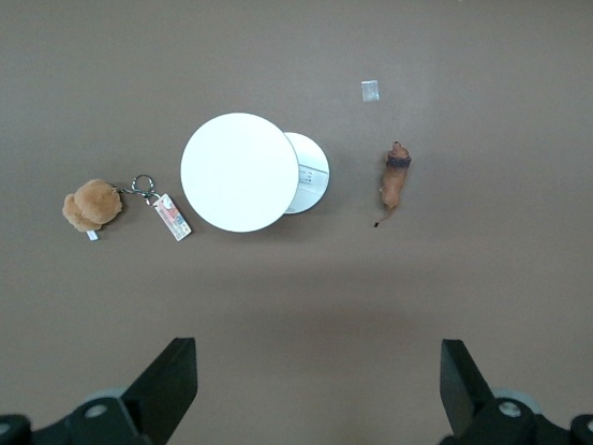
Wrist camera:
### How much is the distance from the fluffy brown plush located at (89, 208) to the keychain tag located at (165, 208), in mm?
101mm

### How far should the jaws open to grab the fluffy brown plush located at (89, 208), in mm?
78mm

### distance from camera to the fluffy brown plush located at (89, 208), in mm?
592mm

